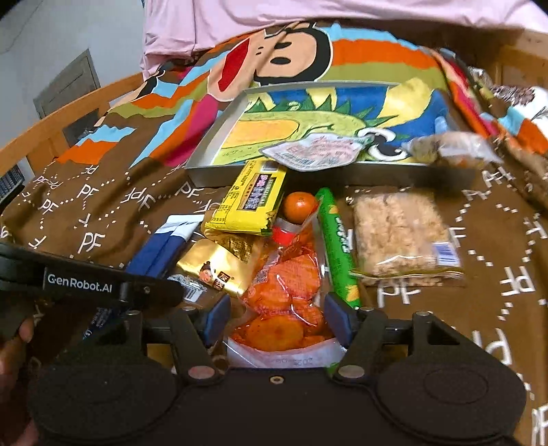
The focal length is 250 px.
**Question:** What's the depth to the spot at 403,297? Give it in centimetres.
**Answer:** About 14.5 centimetres

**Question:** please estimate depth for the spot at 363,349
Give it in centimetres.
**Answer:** About 6.5 centimetres

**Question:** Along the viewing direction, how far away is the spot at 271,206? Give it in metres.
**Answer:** About 0.209 metres

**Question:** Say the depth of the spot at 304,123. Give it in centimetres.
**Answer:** About 37.9 centimetres

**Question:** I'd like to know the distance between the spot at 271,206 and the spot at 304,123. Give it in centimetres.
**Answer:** About 23.5 centimetres

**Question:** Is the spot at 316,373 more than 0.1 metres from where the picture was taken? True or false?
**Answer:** False

